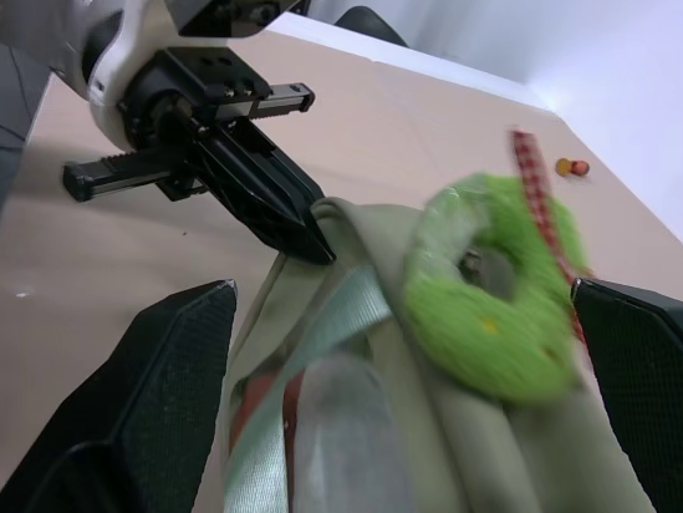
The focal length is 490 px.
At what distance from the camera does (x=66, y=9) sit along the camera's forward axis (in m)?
0.210

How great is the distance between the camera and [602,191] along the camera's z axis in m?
0.685

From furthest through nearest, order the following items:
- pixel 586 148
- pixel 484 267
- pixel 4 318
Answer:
pixel 586 148 > pixel 4 318 > pixel 484 267

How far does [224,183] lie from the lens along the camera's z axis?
19.7 cm

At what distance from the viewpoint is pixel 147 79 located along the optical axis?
19.4cm

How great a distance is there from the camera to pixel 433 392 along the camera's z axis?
133 millimetres

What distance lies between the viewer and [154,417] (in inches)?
2.57

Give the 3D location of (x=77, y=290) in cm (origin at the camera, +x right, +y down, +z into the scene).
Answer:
(-15.0, 1.9, 28.4)

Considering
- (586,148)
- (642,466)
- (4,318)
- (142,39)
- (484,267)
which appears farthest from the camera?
(586,148)

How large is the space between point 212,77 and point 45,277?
0.551 ft

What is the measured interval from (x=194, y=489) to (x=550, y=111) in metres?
0.908

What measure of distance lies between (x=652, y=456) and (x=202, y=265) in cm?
28.7

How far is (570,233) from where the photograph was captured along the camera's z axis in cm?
14.1

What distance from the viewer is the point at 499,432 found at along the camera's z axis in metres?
0.121

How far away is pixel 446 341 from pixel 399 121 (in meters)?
0.517

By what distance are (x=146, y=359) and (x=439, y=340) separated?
0.255ft

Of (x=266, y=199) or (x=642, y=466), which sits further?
(x=266, y=199)

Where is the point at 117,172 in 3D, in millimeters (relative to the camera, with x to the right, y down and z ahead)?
(-79, -30, 174)

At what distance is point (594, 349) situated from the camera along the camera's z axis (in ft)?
0.310

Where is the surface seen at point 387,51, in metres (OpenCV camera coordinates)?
(0.075, -0.334, 0.788)

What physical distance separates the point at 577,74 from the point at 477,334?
2.661ft

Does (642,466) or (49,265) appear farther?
(49,265)

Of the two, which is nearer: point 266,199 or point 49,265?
point 266,199
